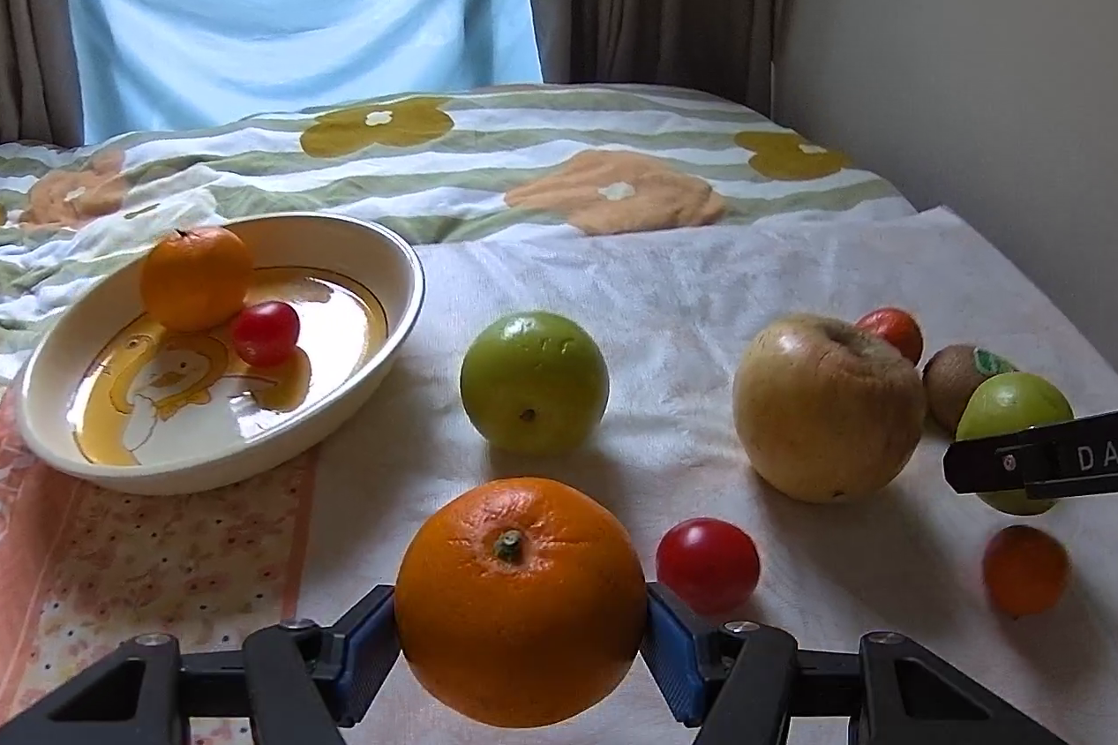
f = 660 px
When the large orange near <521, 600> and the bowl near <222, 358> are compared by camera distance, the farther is the bowl.
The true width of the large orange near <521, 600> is 51 mm.
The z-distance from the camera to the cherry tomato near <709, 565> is 190 mm.
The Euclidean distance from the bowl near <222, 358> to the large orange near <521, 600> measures 234 mm.
